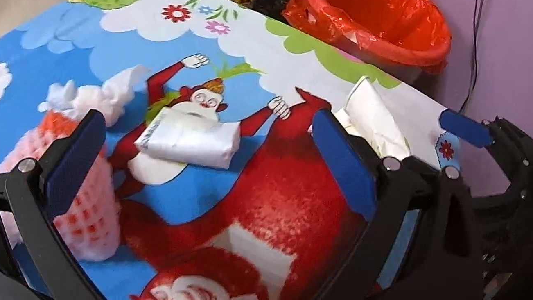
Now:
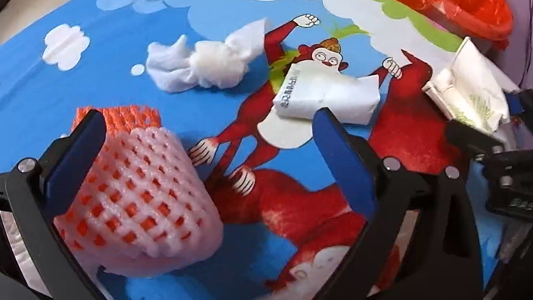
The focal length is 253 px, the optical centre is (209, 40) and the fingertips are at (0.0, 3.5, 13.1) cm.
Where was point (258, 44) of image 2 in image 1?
[124, 91]
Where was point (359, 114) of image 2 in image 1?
[215, 160]
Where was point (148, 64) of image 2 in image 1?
[48, 103]
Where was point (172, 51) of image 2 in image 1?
[62, 93]
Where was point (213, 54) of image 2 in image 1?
[89, 99]
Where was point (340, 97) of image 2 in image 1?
[192, 143]
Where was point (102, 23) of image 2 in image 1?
[22, 62]
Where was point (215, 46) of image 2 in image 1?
[91, 92]
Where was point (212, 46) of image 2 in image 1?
[89, 91]
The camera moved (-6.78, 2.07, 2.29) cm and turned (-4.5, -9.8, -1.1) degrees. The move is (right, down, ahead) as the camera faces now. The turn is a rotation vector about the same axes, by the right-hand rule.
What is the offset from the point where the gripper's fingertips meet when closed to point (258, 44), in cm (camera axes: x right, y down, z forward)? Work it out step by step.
Match in image 1: (124, 91)
Lens distortion: small
With the camera's turn undone = (124, 91) rotated by (4.5, 9.8, 1.1) degrees = (170, 68)
Parallax in x = 170 − 258 = -88 px
Pixels from centre = 170 − 209 = -39 px
Depth = (focal length × move right − pixels from centre × move ahead) ÷ parallax = (253 × (-6.78) − (-39) × 2.29) ÷ (-88) = (-1715.34 − (-89.31)) ÷ (-88) = -1626.03 ÷ (-88) = 18.5 cm
Right of the camera = (x − centre x) × depth ÷ focal length = (258 − 209) × 18.5 ÷ 253 = 3.6 cm
Down from the camera = (y − centre y) × depth ÷ focal length = (44 − 40) × 18.5 ÷ 253 = 0.3 cm
Offset = (right, down, depth) − fingertips = (3.6, 0.3, 18.5) − (0.0, 3.5, 13.1) = (3.6, -3.2, 5.4) cm
Between the fingers? no
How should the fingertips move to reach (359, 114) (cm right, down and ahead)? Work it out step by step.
Match in image 1: (215, 160)
Lens distortion: too large to triangulate
Depth ≈ 13.7 cm
Right of the camera ≈ 9.7 cm
Down from the camera ≈ 4.8 cm
Offset = (right, down, depth) − fingertips = (9.7, 4.8, 13.7) − (0.0, 3.5, 13.1) = (9.7, 1.3, 0.6) cm
Between the fingers? no
